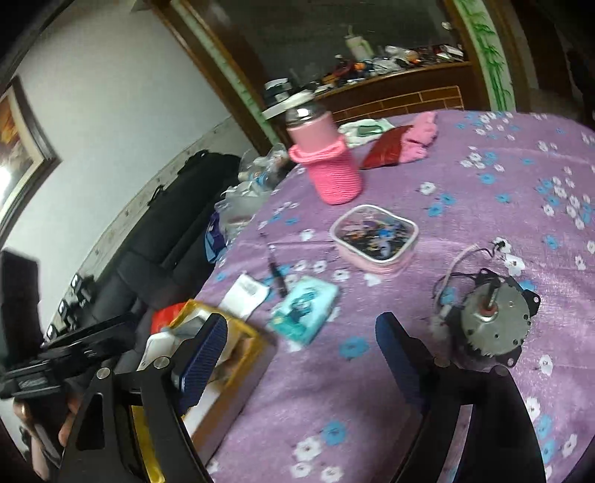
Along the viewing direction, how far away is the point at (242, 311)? 30.7 cm
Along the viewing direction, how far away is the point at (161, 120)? 112.3 cm
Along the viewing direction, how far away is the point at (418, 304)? 19.9 cm
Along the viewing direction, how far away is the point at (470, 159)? 28.3 cm
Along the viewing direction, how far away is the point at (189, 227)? 112.1 cm
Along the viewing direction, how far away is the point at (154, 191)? 118.0 cm
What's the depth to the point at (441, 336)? 16.5 cm
